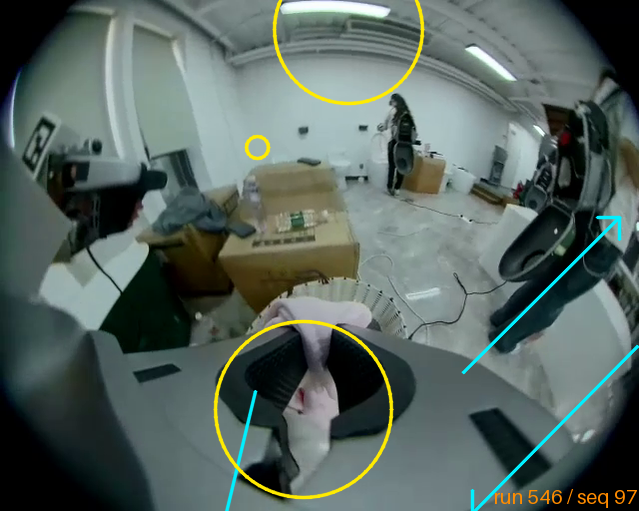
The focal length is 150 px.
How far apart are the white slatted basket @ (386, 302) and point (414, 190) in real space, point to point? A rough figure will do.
Approx. 267 centimeters.
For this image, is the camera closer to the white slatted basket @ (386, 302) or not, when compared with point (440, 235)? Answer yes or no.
Yes.
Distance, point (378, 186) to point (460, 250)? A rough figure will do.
Approx. 178 centimeters.
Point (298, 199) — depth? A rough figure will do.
Approx. 78 centimeters.
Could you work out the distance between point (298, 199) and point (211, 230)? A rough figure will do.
Approx. 47 centimeters.
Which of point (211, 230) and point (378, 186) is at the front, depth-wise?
Point (211, 230).
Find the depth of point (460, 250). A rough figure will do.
Approx. 115 centimeters.
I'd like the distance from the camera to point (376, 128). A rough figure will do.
Approx. 226 centimeters.
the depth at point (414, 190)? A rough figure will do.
Approx. 231 centimeters.
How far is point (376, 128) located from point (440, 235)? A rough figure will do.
Approx. 233 centimeters.
